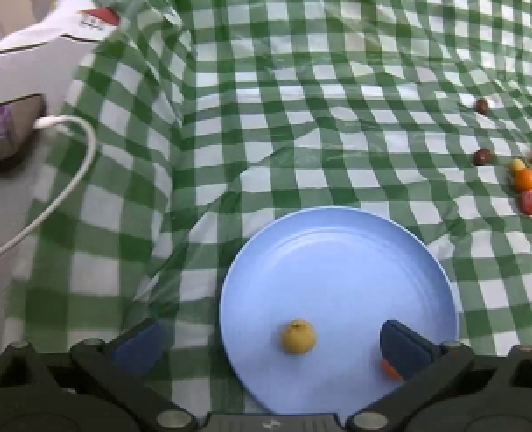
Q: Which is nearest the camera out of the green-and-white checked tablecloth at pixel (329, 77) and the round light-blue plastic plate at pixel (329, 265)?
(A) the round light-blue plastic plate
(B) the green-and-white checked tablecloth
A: A
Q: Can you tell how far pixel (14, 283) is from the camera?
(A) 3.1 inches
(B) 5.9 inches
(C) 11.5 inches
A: B
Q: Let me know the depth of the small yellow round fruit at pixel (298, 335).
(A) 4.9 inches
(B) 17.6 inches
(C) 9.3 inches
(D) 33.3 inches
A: C
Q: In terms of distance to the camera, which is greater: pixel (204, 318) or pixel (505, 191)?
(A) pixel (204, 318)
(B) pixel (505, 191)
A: B
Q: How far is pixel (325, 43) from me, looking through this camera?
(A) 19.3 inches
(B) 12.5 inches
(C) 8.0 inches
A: A
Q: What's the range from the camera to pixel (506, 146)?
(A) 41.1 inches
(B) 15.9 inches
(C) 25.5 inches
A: B
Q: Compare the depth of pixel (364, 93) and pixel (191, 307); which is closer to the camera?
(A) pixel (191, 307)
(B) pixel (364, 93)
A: A
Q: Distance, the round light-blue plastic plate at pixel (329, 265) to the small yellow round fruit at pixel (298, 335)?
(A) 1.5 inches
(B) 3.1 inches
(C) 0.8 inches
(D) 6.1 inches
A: B
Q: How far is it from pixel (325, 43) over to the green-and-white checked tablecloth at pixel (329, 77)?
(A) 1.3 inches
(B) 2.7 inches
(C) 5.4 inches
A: B
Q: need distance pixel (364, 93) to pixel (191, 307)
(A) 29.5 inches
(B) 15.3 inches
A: B
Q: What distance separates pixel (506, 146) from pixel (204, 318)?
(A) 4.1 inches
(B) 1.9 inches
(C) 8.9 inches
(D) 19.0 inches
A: D
